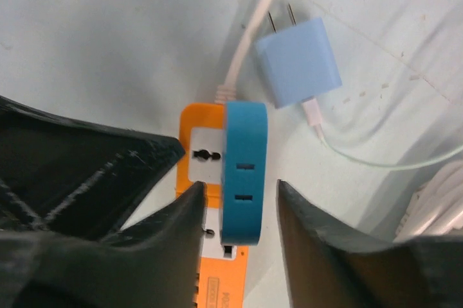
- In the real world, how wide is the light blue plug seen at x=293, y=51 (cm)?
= 4.0
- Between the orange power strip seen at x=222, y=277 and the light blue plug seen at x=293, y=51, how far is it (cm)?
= 14.7
